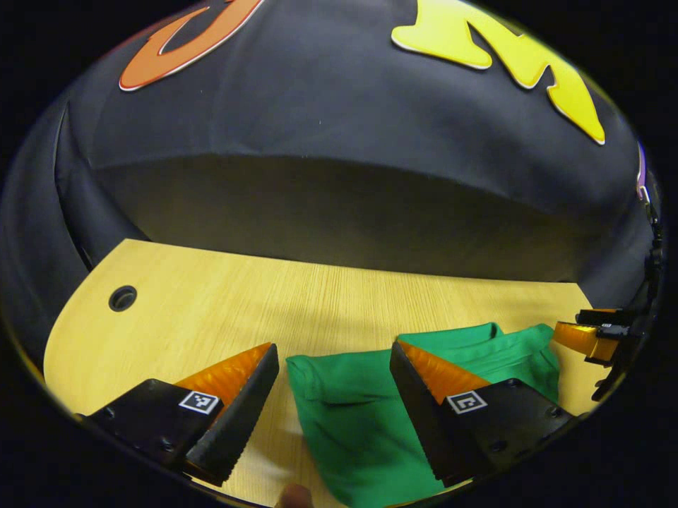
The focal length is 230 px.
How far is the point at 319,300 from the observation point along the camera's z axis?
0.28 m

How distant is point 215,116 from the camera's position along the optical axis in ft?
0.52

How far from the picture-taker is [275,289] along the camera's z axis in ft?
0.94

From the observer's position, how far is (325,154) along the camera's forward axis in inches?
7.55

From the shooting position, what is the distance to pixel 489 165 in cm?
17.9

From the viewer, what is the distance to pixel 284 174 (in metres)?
0.21

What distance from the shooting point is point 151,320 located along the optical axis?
8.45 inches

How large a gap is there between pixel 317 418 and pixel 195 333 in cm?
17.7

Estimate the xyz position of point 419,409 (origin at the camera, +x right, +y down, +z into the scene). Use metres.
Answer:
(0.039, 0.086, 0.081)

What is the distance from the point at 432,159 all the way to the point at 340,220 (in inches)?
4.90

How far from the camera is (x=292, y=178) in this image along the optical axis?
0.705ft

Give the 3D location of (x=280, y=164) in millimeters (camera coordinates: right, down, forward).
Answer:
(-58, -101, 201)

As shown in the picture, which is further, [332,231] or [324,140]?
[332,231]

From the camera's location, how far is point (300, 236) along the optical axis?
273mm

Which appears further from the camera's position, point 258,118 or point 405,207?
point 405,207

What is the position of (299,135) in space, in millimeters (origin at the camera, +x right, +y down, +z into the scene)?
(-36, -124, 179)

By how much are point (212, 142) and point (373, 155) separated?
16.3 centimetres

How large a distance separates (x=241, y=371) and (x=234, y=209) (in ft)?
0.70

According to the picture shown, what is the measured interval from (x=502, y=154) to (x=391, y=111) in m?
0.13

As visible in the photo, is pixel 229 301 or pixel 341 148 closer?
pixel 341 148

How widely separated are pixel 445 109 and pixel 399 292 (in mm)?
261
